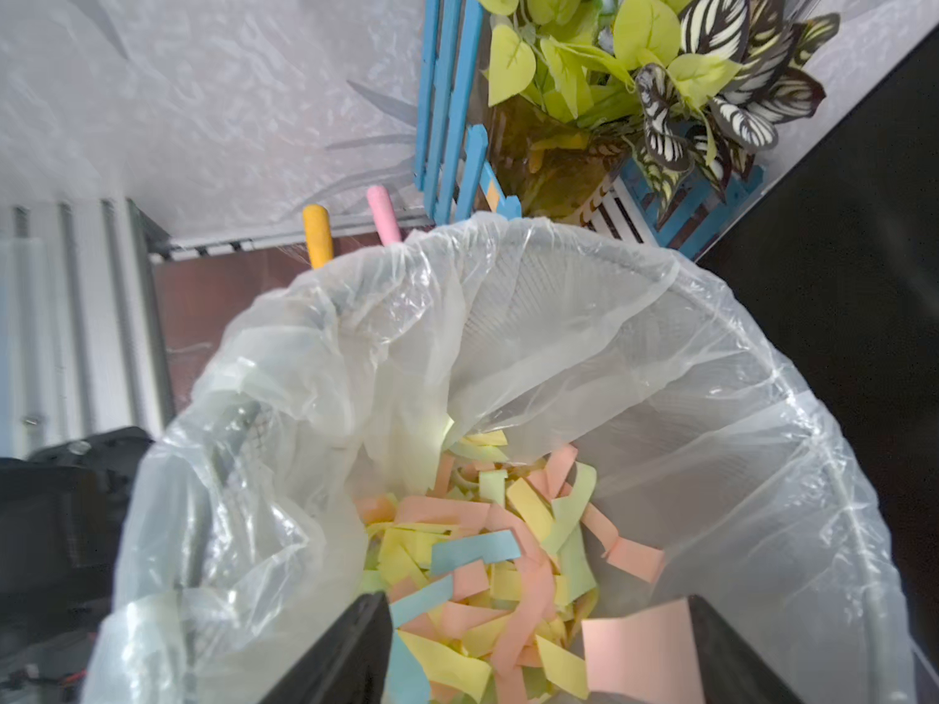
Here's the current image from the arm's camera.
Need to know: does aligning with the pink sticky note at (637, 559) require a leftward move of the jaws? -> No.
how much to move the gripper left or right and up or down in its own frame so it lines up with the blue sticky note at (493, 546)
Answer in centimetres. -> Left by 2.7 centimetres, down by 15.3 centimetres.
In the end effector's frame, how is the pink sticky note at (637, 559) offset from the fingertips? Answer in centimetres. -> Right by 7.2 centimetres, down by 14.1 centimetres, forward by 13.6 centimetres.
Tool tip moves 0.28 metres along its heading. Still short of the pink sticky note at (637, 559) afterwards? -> No.
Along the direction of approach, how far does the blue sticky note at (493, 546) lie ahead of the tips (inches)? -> 6.2 inches.
